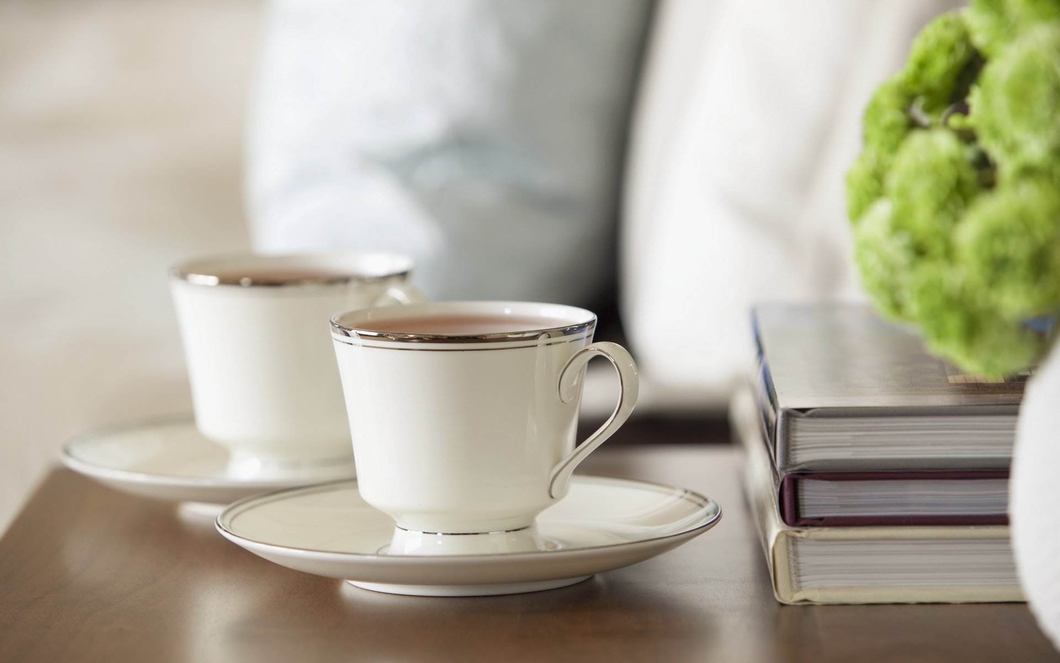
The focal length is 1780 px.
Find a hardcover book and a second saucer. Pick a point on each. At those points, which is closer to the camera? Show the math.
Hardcover book: pixel (870, 550), depth ~ 50.2 cm
Second saucer: pixel (186, 464), depth ~ 66.5 cm
Comparison: 50.2 < 66.5
Closer to the camera: hardcover book
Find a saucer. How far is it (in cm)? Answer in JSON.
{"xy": [561, 530], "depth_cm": 55.4}
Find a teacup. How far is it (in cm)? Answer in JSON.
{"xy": [470, 410], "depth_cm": 49.8}
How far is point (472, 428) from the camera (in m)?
0.500
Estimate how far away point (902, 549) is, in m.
0.502
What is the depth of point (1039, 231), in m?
0.391
